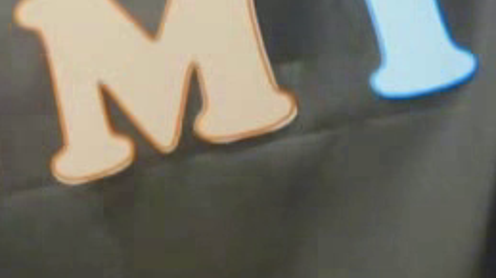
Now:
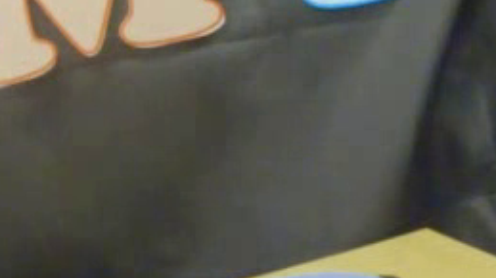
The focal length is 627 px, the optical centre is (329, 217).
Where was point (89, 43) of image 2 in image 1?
[165, 138]
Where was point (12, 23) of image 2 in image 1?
[88, 118]
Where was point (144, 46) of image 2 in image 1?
[220, 141]
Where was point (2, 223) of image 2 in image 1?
out of view
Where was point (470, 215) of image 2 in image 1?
out of view
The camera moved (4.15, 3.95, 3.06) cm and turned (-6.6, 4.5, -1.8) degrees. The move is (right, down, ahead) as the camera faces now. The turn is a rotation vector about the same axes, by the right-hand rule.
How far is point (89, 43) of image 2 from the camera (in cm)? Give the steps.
Same point in image 1: (165, 138)
Lens distortion: too large to triangulate
Depth by eye ~ 83.6 cm
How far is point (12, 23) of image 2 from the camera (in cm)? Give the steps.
Same point in image 1: (88, 118)
Lens distortion: too large to triangulate
Depth by eye ~ 79.5 cm
